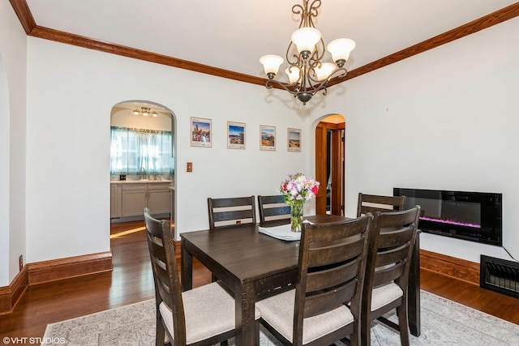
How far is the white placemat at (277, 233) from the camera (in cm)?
190.9
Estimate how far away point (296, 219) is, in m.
1.965
